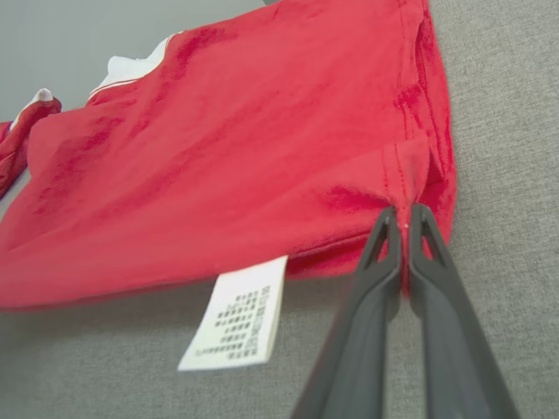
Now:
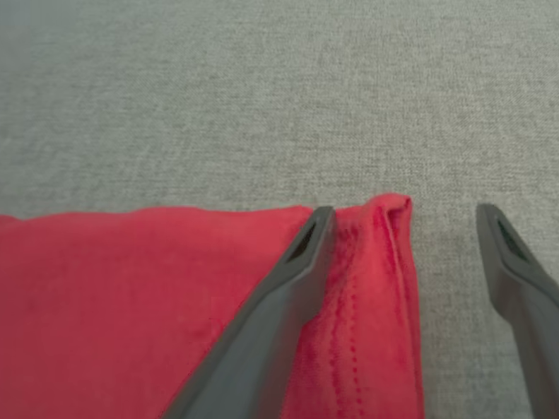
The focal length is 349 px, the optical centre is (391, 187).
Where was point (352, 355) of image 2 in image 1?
[406, 21]
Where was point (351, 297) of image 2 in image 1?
[403, 11]
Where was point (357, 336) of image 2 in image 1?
[407, 17]
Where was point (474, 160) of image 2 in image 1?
out of view
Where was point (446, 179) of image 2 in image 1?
out of view
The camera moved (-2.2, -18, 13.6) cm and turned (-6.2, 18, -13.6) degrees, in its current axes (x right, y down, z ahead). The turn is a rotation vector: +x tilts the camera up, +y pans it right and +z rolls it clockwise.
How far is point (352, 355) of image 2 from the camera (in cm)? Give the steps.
Match in image 1: (406, 21)
Lens distortion: small
With the camera's turn undone = (406, 21) rotated by (6.2, -18, 13.6) degrees = (340, -36)
Disparity in y = -36 − 355 = -391 px
Pixels from centre = -36 − 187 = -223 px
Depth = (focal length × move down − pixels from centre × move ahead) / disparity = (349 × (-18) − (-223) × 13.6) / (-391) = (-6282 − (-3032.8)) / (-391) = -3249.2 / (-391) = 8.3 cm
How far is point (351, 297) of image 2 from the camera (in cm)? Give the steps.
Match in image 1: (403, 11)
Lens distortion: small
With the camera's turn undone = (403, 11) rotated by (6.2, -18, 13.6) degrees = (339, -48)
Disparity in y = -48 − 297 = -345 px
Pixels from centre = -48 − 187 = -235 px
Depth = (focal length × move down − pixels from centre × move ahead) / disparity = (349 × (-18) − (-235) × 13.6) / (-345) = (-6282 − (-3196)) / (-345) = -3086 / (-345) = 8.9 cm
